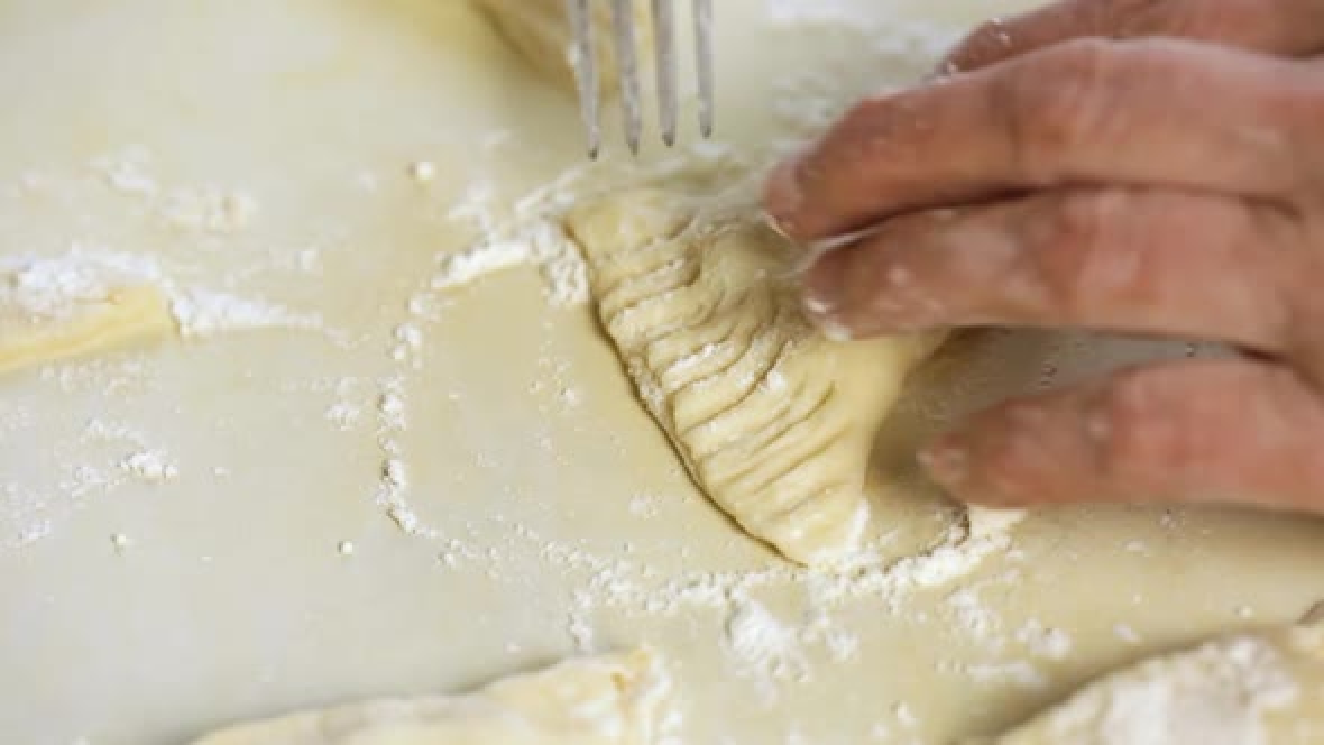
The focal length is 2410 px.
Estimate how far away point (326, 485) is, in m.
0.362
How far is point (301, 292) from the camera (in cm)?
39.0
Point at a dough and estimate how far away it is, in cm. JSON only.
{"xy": [743, 364], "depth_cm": 36.8}
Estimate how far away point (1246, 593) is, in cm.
34.2
